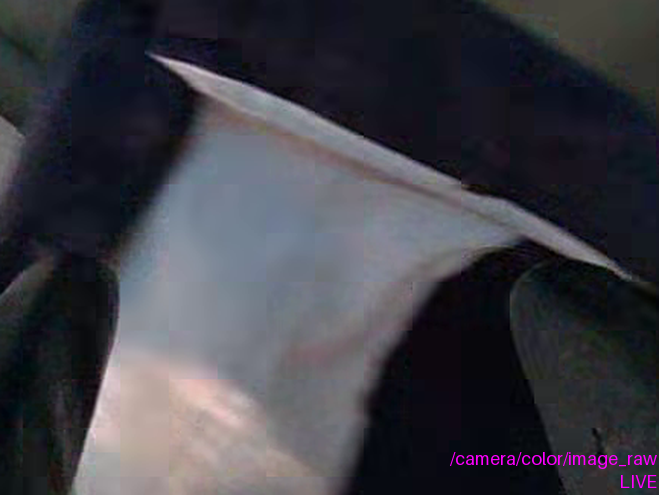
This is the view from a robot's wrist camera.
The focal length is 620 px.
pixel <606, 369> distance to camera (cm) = 8
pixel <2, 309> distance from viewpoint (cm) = 7
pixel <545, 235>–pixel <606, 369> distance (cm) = 3
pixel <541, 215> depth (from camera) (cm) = 11
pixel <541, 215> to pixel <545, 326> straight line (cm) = 2
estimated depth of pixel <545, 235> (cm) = 11
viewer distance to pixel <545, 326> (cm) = 9
